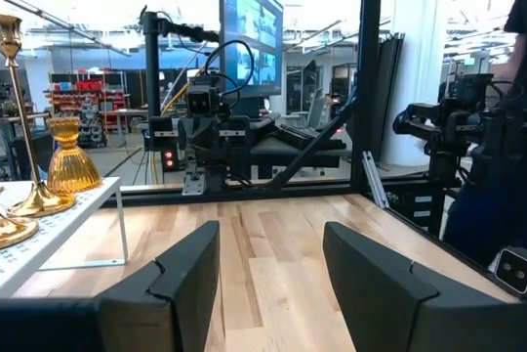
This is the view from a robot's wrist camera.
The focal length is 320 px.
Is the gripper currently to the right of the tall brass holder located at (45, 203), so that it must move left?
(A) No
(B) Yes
(B) Yes
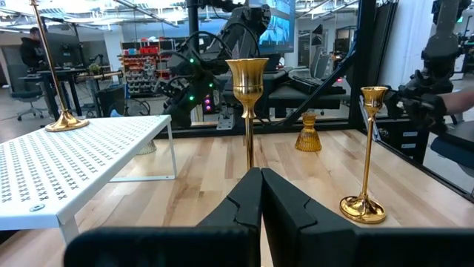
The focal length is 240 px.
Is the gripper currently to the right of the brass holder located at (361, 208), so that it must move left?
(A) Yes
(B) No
(B) No
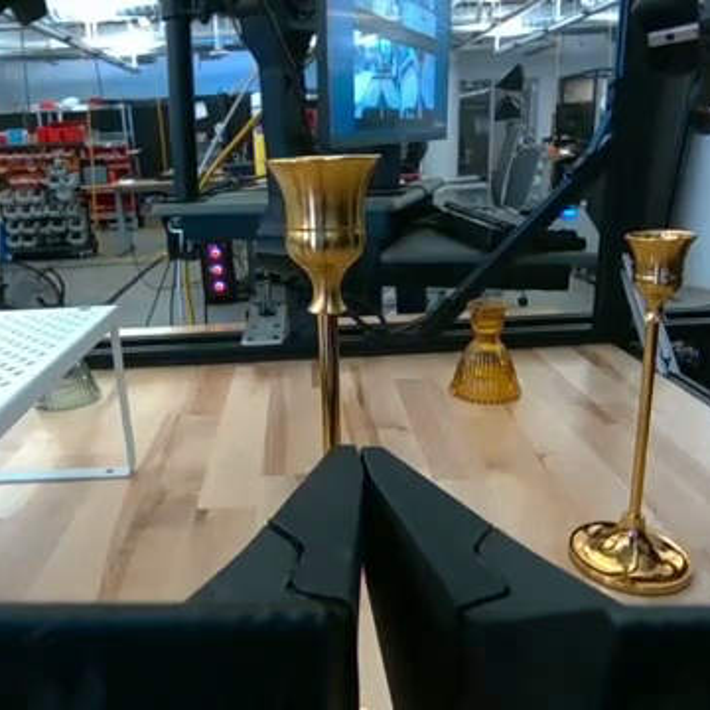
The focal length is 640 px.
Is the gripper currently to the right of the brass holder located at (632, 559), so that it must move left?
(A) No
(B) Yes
(A) No
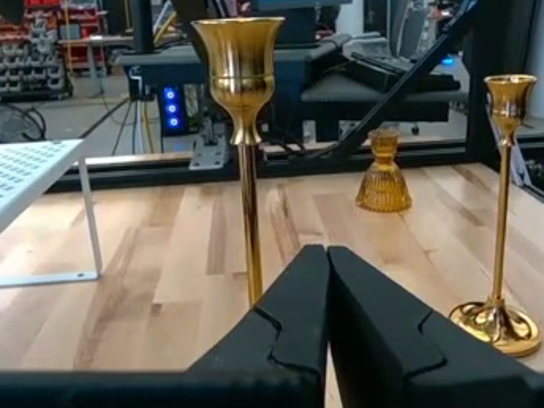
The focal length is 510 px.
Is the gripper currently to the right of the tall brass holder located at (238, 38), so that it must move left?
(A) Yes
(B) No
(A) Yes
